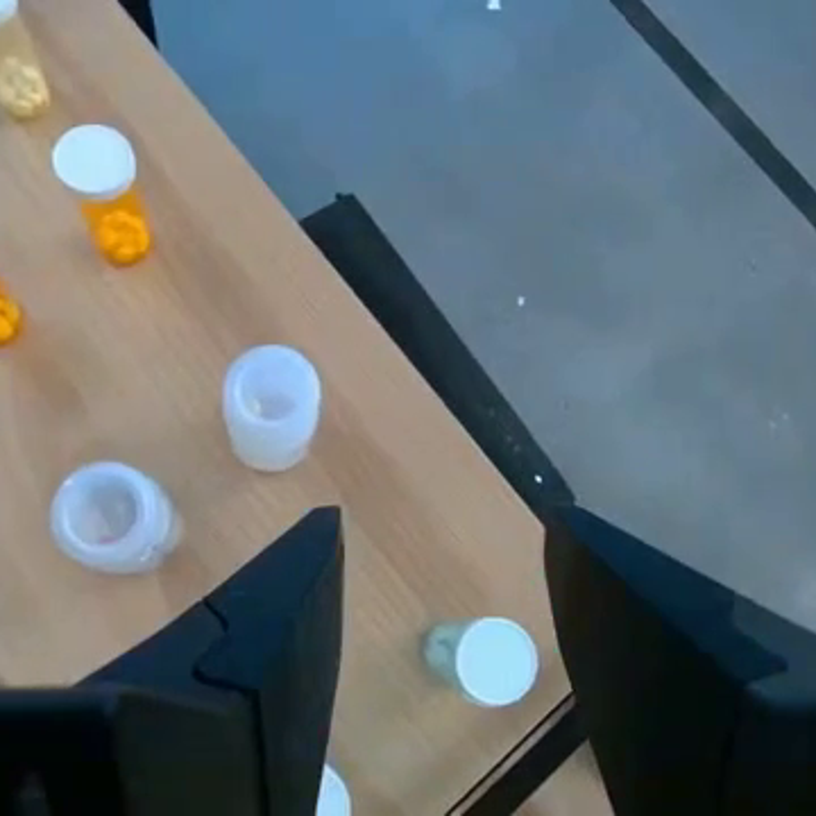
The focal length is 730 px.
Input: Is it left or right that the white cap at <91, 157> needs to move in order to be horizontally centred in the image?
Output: Right
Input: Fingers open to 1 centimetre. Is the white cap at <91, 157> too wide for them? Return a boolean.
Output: True
